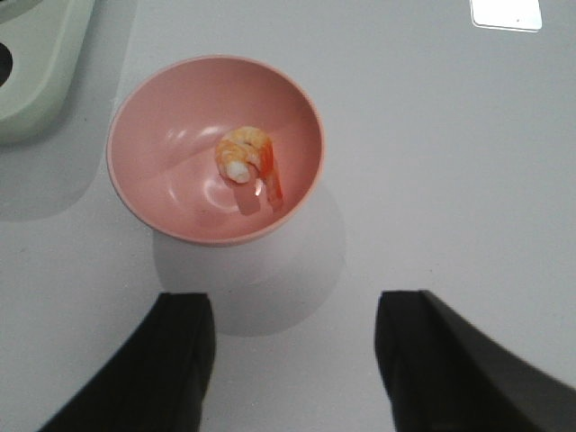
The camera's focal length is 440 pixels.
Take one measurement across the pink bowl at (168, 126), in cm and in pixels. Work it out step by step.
Actual size ≈ 13.3 cm
Edge pixels: (113, 123), (319, 175)
Apparent size = √((319 − 113)² + (175 − 123)²) = 212 px
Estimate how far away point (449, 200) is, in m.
0.336
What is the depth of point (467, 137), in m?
0.358
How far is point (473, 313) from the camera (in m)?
0.305
